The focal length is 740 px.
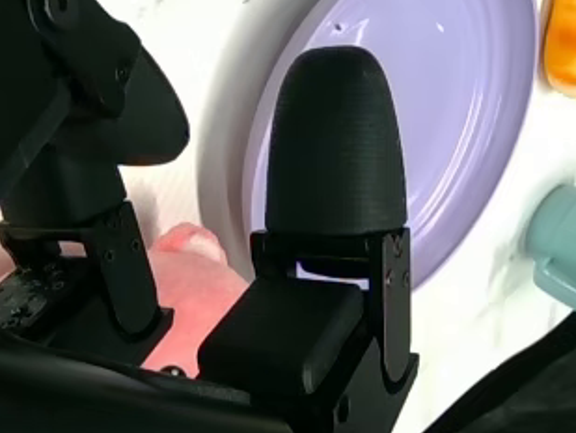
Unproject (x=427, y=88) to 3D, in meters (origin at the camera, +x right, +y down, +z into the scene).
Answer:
(0.070, -0.063, 0.368)

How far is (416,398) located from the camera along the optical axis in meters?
0.527

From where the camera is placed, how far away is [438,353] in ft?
1.707

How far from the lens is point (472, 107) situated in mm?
402

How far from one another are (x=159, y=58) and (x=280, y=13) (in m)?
0.056

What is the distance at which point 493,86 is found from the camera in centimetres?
39.8

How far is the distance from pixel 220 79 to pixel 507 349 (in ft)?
1.417

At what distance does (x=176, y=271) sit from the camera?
246 millimetres

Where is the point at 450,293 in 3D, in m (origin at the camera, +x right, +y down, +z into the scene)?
(0.110, 0.053, 0.494)

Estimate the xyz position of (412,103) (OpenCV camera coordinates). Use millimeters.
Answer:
(62, -56, 367)

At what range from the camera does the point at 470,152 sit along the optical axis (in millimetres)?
416

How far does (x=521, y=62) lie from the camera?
15.36 inches

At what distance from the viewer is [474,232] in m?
0.480

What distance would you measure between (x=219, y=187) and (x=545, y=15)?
0.232 meters

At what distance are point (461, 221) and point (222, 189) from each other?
0.177 metres

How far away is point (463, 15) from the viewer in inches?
14.16

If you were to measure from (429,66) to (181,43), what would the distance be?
146 millimetres
